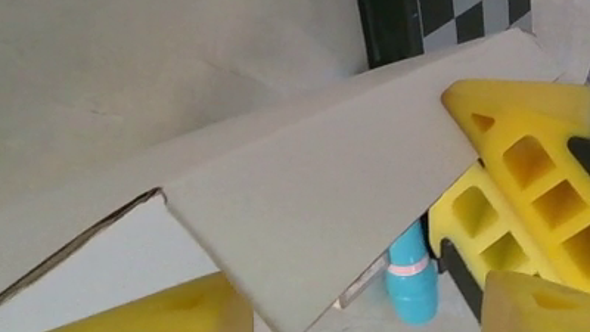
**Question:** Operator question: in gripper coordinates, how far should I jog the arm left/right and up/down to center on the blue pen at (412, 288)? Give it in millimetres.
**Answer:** Right by 41 mm; down by 296 mm.

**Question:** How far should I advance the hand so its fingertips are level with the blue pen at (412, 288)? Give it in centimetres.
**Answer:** 29.3 cm.

